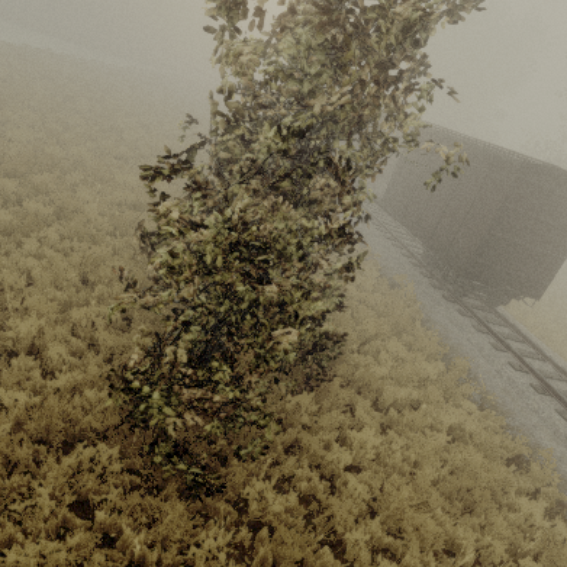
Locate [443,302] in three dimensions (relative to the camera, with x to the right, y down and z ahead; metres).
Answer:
(5.48, 0.69, 15.54)

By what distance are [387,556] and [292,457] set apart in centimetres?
193

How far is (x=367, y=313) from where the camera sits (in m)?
13.1

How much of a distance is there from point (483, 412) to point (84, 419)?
801cm

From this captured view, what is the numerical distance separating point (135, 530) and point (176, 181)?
15.2m

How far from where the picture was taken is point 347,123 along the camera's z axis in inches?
259

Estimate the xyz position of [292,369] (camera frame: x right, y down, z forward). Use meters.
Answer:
(0.19, 1.69, 8.91)

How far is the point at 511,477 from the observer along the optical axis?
7506mm

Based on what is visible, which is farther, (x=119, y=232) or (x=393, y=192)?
(x=393, y=192)

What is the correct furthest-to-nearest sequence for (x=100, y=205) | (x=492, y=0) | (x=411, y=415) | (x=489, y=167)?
(x=492, y=0) > (x=489, y=167) > (x=100, y=205) > (x=411, y=415)

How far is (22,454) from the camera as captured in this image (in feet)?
17.0

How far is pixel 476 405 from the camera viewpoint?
10500 mm

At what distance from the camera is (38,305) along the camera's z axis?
25.8 ft

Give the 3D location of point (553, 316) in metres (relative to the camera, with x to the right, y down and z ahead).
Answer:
(12.24, 1.53, 20.15)

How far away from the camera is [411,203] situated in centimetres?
1892

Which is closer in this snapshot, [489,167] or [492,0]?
[489,167]

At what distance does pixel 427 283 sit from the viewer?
55.5 feet

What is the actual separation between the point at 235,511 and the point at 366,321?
718 centimetres

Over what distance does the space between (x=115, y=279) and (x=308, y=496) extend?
6.02 metres

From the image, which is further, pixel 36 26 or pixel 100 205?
pixel 36 26

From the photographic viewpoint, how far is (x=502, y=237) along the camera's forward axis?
1422 cm

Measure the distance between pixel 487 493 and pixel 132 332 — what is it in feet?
21.5

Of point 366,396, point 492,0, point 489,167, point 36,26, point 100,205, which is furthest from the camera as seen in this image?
point 36,26
